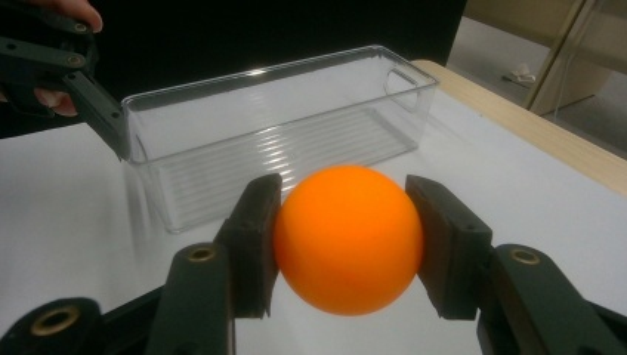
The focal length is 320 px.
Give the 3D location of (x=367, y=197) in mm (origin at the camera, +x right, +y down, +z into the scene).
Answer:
(13, 5, 75)

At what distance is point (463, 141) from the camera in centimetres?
34.2

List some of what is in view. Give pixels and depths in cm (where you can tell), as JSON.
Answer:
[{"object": "orange ball", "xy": [348, 238], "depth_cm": 7.0}, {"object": "white desk", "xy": [67, 200], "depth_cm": 27.8}, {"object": "clear bin", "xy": [274, 139]}]

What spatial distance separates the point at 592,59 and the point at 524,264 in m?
1.807

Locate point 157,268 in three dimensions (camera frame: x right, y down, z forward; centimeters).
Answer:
(-11.2, 6.5, 23.0)

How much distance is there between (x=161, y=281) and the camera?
0.222 meters

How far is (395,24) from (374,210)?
1277 mm

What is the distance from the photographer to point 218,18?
0.910 m

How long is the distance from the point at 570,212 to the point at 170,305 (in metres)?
0.324

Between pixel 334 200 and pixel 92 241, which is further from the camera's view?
pixel 92 241

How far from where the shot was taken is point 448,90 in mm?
465

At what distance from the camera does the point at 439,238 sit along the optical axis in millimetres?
73

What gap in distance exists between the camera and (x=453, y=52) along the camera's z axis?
7.384 feet

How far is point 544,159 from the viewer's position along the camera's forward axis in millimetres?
320

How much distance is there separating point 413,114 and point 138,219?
25.4 cm

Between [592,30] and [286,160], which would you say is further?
[592,30]

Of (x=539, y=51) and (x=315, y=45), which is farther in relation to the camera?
(x=539, y=51)

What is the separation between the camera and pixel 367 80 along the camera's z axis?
362 millimetres
